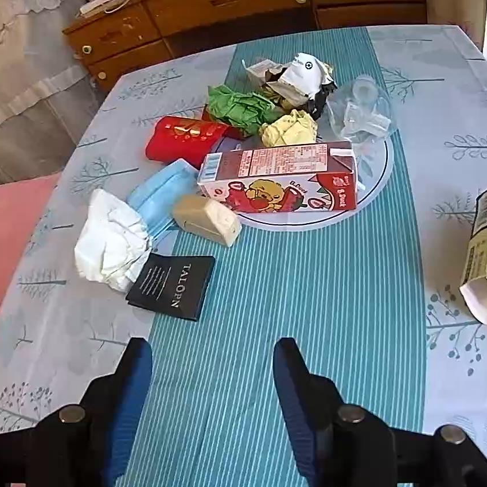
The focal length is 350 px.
The real-world width of the boxy red carton at (x=307, y=175) is close to 0.06m.
